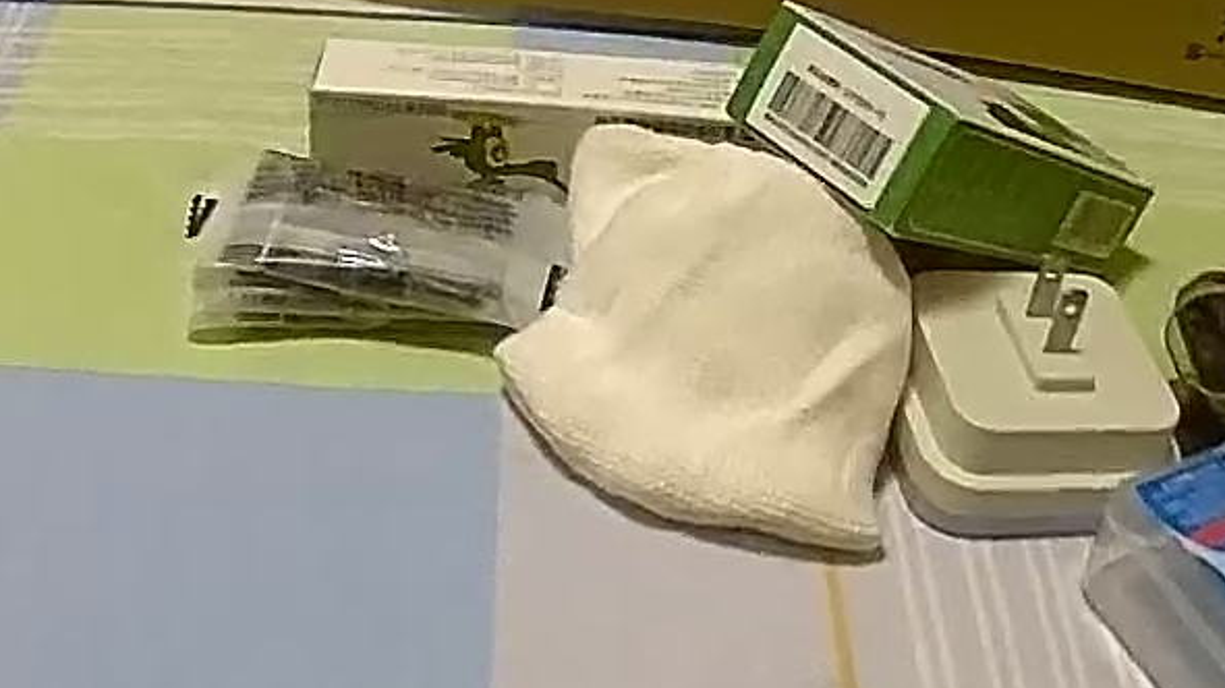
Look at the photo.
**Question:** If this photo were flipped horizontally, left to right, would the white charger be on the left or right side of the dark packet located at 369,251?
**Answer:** left

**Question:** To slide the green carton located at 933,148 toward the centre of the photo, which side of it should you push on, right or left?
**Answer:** right

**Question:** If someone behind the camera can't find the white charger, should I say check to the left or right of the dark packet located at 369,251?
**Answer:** right

